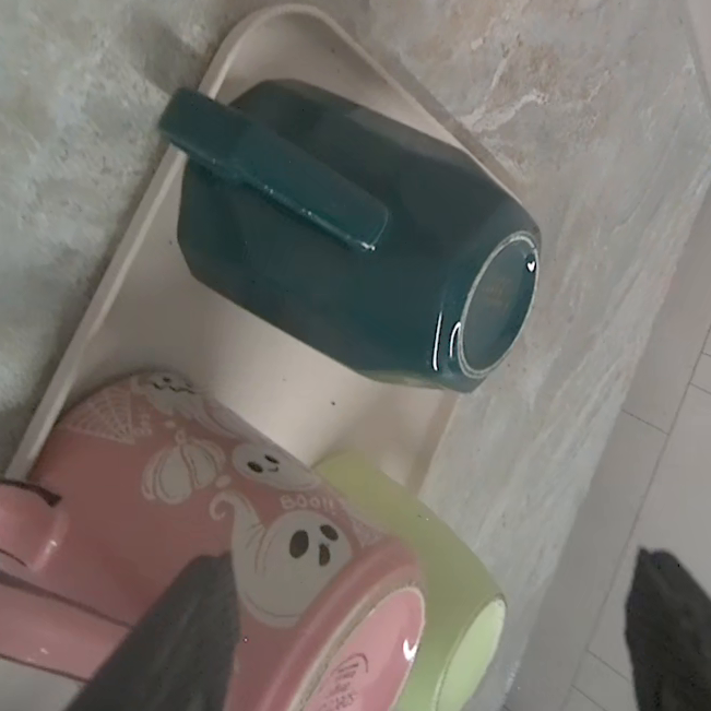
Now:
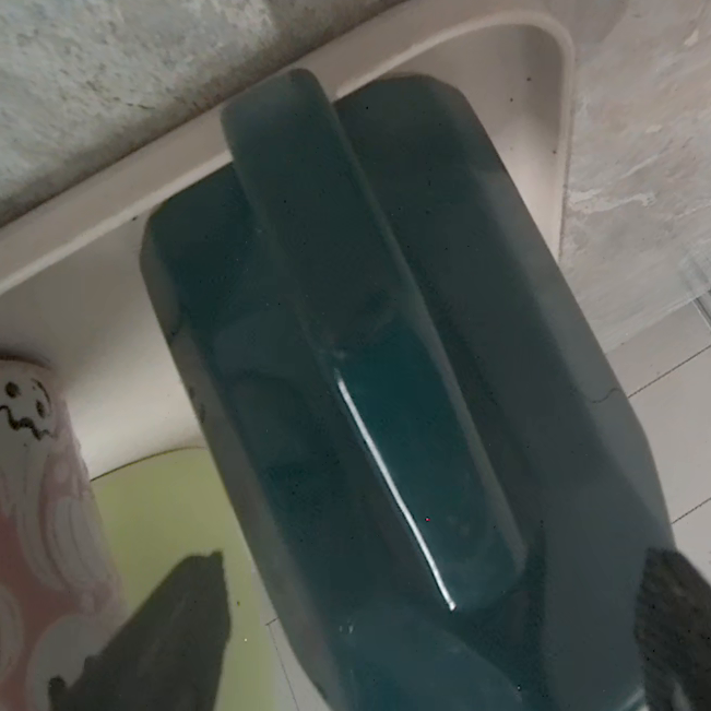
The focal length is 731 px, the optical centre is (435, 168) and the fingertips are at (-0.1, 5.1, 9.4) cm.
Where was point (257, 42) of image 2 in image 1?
[166, 108]
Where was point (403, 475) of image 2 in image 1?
[302, 203]
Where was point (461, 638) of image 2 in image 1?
[388, 267]
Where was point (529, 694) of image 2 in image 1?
[427, 264]
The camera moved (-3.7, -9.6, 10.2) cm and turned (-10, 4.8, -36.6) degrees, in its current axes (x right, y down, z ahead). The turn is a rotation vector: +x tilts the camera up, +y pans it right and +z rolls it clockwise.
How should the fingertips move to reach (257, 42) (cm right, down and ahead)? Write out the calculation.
Match in image 1: (166, 108)
Lens distortion: small
With the camera's turn undone = (166, 108) rotated by (10, -4.8, 36.6) degrees = (222, -203)
Disparity in y = -203 - 42 = -245 px
Pixels from centre = -203 - 168 = -371 px
Depth = (focal length * move down - pixels from centre * move ahead) / disparity = (731 * (-9.6) - (-371) * 10.2) / (-245) = (-7017.6 - (-3784.2)) / (-245) = -3233.4 / (-245) = 13.2 cm
Right of the camera ~ -3.2 cm
Down from the camera ~ -2.1 cm
Offset = (right, down, depth) - fingertips = (-3.2, -2.1, 13.2) - (-0.1, 5.1, 9.4) = (-3.1, -7.2, 3.8) cm
If I closed now, would that point be between the fingertips? no
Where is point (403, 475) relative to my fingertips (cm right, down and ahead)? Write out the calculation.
Match in image 1: (302, 203)
Lens distortion: small
With the camera's turn undone = (302, 203) rotated by (10, -4.8, 36.6) degrees = (285, -26)
Disparity in y = -26 - 475 = -501 px
Pixels from centre = -26 - 168 = -194 px
Depth = (focal length * move down - pixels from centre * move ahead) / disparity = (731 * (-9.6) - (-194) * 10.2) / (-501) = (-7017.6 - (-1978.8)) / (-501) = -5038.8 / (-501) = 10.1 cm
Right of the camera ~ -0.4 cm
Down from the camera ~ 3.9 cm
Offset = (right, down, depth) - fingertips = (-0.4, 3.9, 10.1) - (-0.1, 5.1, 9.4) = (-0.3, -1.2, 0.7) cm
If I closed now, would that point be between the fingertips? maybe
